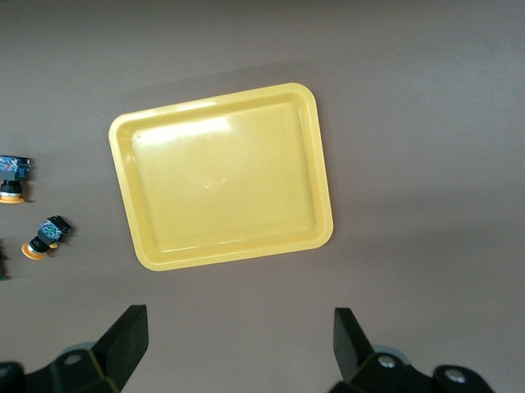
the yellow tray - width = 33.5 centimeters
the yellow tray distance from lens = 53.7 centimeters
